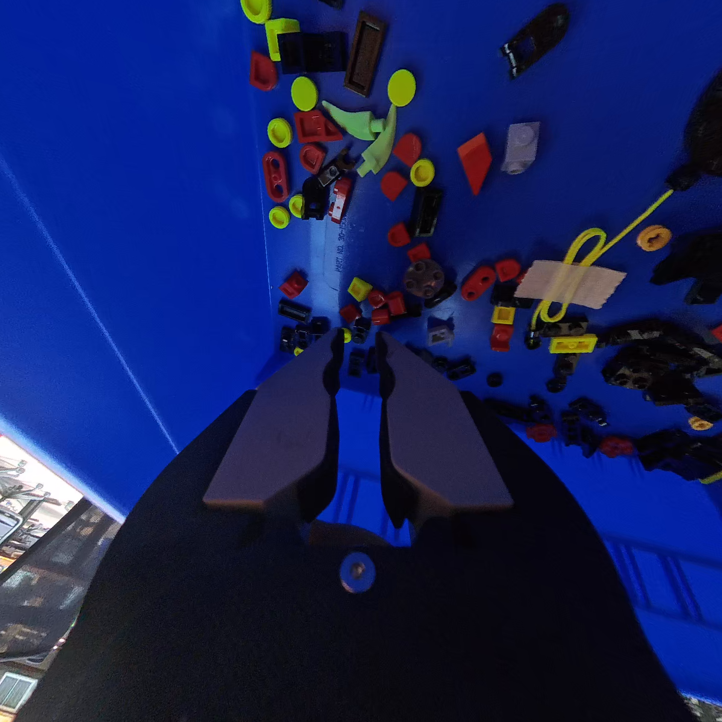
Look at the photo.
Query: Pick the nearer of the spot at pixel (545,350) and the spot at pixel (369,715).
Result: the spot at pixel (369,715)
Query: Okay, the spot at pixel (438,641) versus the spot at pixel (475,198): which one's closer to the camera?
Result: the spot at pixel (438,641)
Query: Can you measure the spot at pixel (438,641) to the spot at pixel (334,343)? In meters, please.
Result: 0.092 m
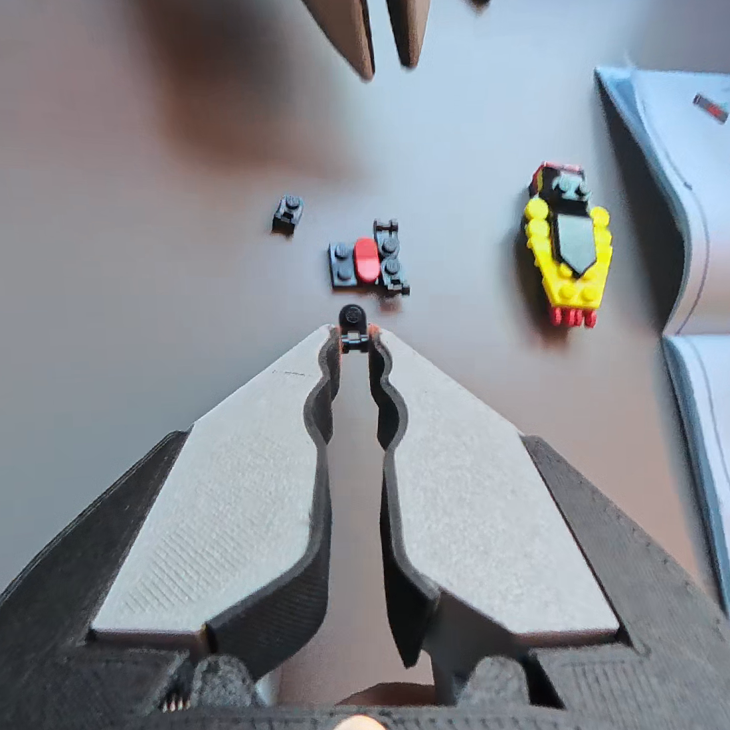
Query: Pick the nearer of the spot at pixel (247,1) and the spot at pixel (359,56).
Result: the spot at pixel (359,56)
Query: Okay, the spot at pixel (9,608) versus the spot at pixel (615,337): which one's closer to the camera?
Result: the spot at pixel (9,608)
Query: Can you measure the spot at pixel (247,1) to the spot at pixel (339,342)? In meters, please.
Result: 0.165 m
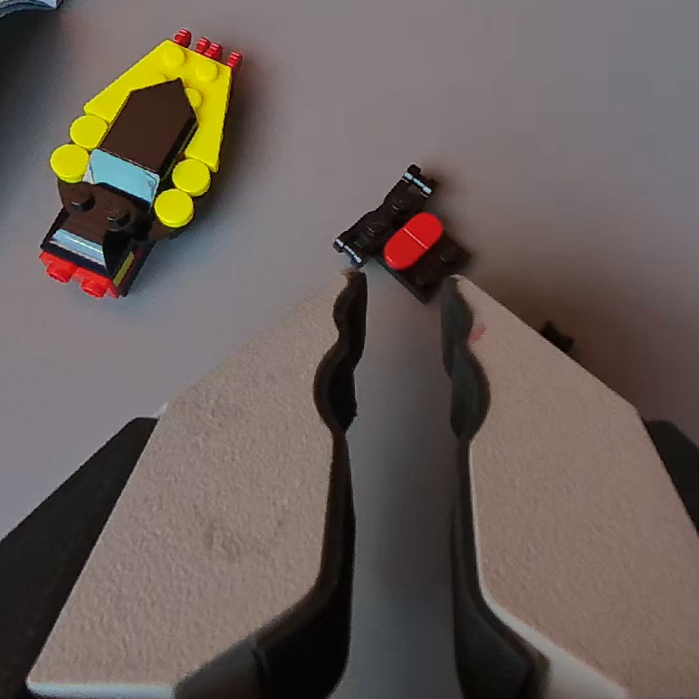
Query: Pick the nearer of the spot at pixel (426,566) and the spot at pixel (473,512).
Result: the spot at pixel (473,512)
Query: Okay, the spot at pixel (230,296) versus the spot at pixel (339,655): which one's closer to the camera?
Result: the spot at pixel (339,655)
Query: Can you measure the spot at pixel (230,296) to the spot at pixel (473,512)? In meters, please.
Result: 0.102 m
